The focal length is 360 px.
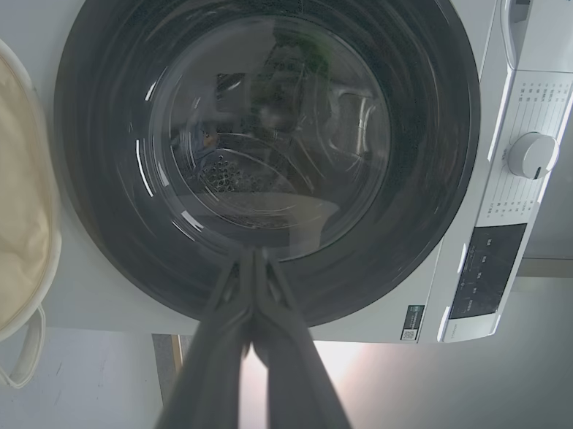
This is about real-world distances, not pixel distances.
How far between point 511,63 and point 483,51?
3.6 centimetres

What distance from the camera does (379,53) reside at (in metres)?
0.395

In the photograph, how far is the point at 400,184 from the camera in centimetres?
44.2

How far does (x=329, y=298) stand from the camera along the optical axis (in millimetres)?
464

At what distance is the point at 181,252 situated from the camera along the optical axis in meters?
0.468

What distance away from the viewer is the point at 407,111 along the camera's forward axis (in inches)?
16.34

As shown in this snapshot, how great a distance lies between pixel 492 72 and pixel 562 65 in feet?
0.256

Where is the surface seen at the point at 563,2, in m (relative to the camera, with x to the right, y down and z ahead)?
(0.286, -0.220, 0.380)

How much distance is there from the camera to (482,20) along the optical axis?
38.5cm

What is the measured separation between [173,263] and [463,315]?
0.413 meters

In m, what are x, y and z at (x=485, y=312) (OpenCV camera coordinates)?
(0.283, 0.141, 0.533)

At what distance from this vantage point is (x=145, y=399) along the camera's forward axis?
1402mm

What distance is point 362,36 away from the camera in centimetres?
38.5

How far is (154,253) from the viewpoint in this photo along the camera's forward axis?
0.460 meters

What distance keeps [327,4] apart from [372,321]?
396 millimetres

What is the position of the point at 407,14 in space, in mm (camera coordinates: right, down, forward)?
(119, -199, 364)

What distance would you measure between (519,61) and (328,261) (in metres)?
0.310
